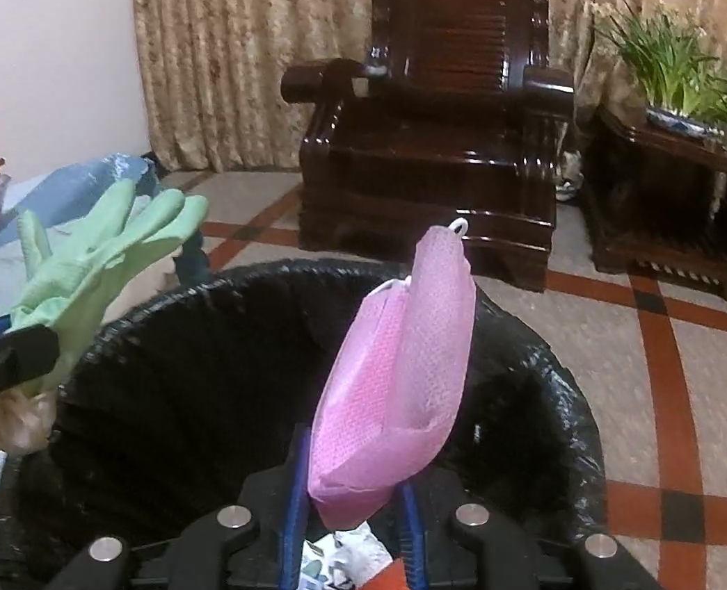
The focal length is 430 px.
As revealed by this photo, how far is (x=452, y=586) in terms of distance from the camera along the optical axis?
6.0cm

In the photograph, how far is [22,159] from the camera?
5.032ft

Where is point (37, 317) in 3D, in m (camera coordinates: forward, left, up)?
(0.129, 0.125, -0.006)

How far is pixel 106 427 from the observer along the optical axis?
0.835 ft

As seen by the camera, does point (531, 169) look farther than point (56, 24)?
No

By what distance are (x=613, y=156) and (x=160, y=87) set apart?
241.6 cm

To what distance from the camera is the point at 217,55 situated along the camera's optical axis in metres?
1.968

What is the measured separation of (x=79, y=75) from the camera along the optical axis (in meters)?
1.734

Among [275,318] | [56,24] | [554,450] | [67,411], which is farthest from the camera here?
[56,24]

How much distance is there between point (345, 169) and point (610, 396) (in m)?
0.952

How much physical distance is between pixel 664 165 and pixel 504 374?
137.5cm

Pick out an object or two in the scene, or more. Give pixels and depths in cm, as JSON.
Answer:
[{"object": "black bin", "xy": [525, 360], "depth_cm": 23.5}, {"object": "pink mask", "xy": [400, 381], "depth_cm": 9.7}]

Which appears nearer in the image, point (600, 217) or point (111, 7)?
point (600, 217)

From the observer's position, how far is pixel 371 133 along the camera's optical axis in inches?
53.07

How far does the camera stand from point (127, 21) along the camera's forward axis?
1.917 m

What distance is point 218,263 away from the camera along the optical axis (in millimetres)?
1438

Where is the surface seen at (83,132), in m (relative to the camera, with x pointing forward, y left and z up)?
(1.871, 1.533, 0.935)

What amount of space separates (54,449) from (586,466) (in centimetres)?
30.7
